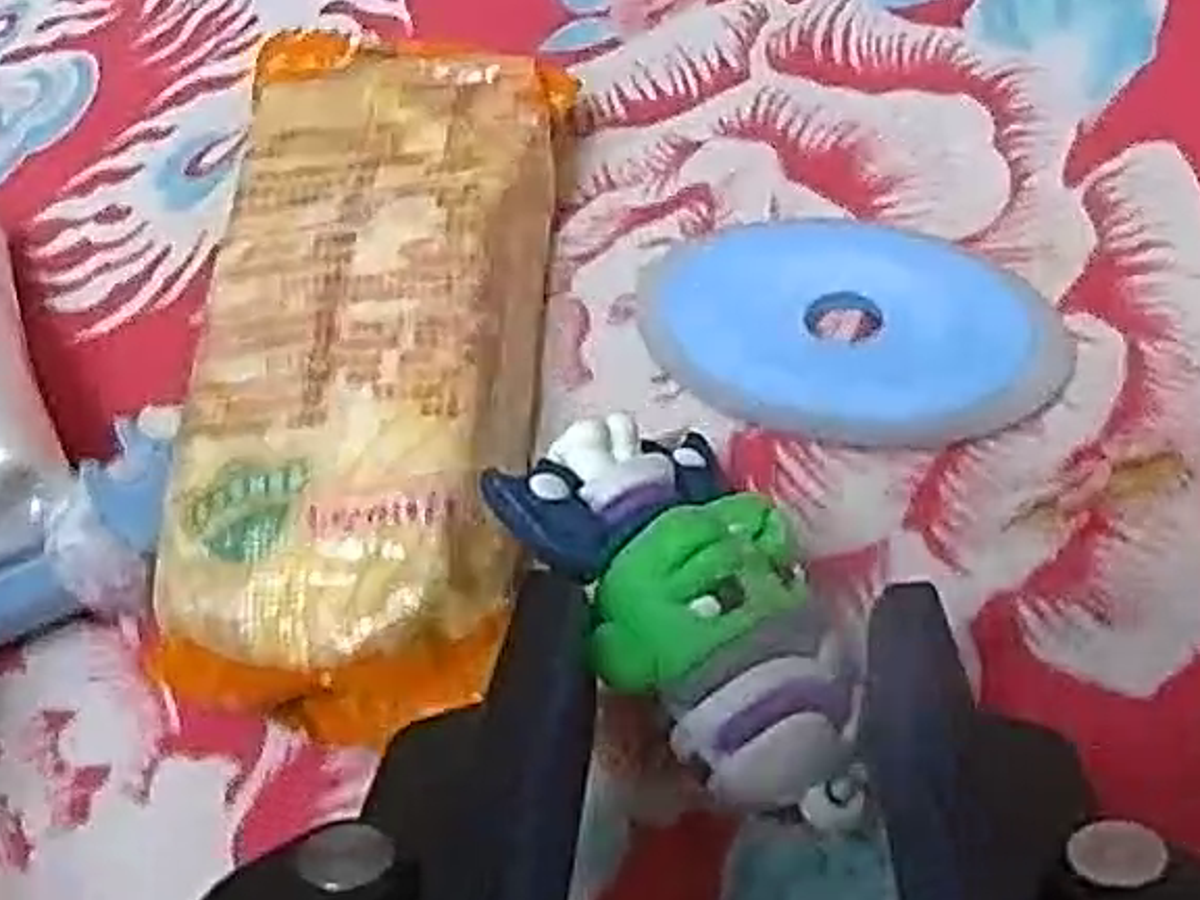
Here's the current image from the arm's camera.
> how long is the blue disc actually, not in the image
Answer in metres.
0.054 m.
